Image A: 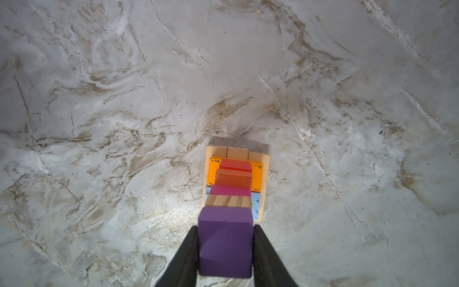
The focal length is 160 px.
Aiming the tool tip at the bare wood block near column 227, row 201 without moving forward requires 0.1 in to the right and 0.3 in up.
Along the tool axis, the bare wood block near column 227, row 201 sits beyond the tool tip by 0.6 in.
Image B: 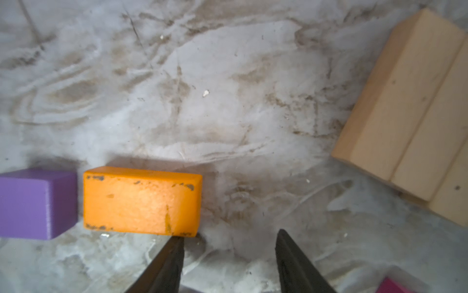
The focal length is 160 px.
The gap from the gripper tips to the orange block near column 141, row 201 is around 2.0 in.
